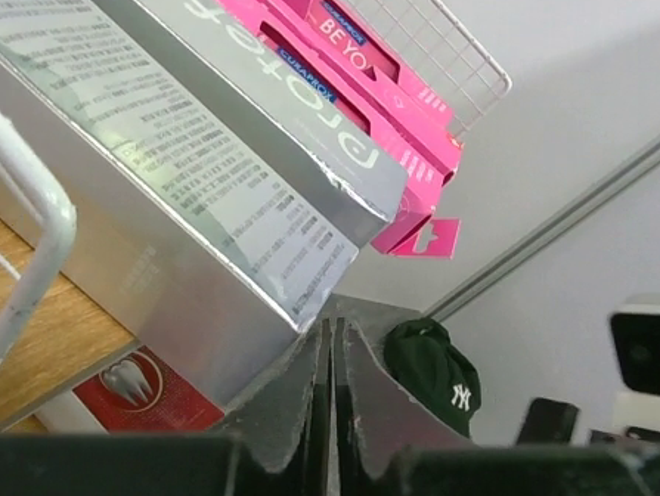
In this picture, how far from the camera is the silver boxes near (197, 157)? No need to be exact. 0.14 m
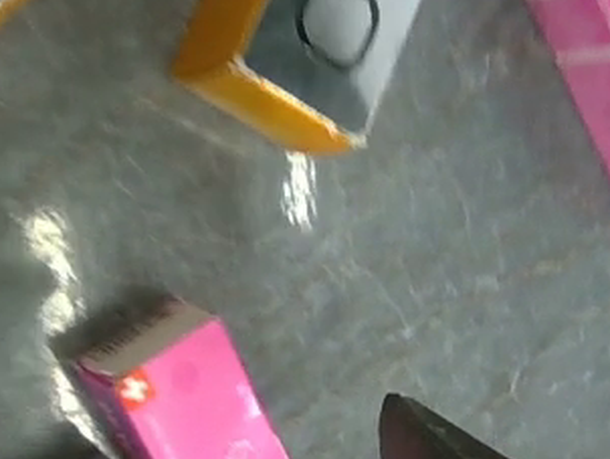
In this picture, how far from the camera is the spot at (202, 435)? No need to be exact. 0.22 m
